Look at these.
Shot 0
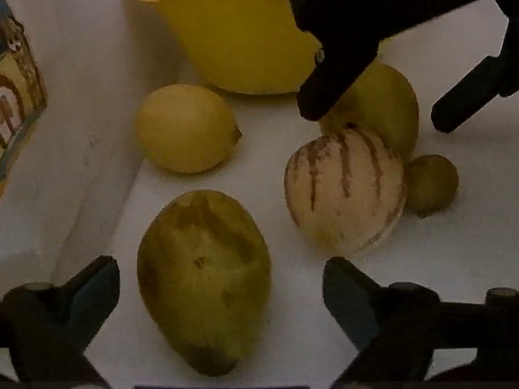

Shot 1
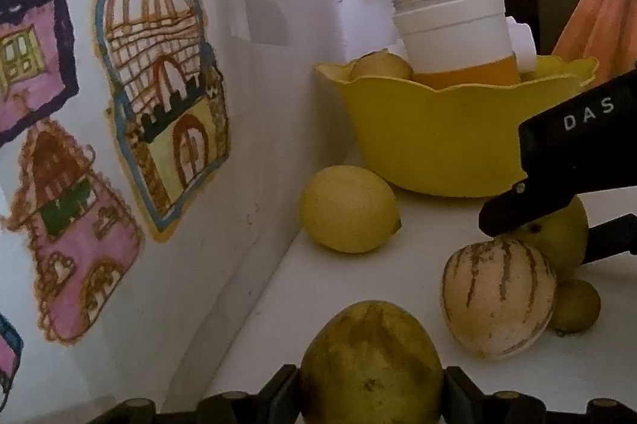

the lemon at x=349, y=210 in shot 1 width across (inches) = 2.3
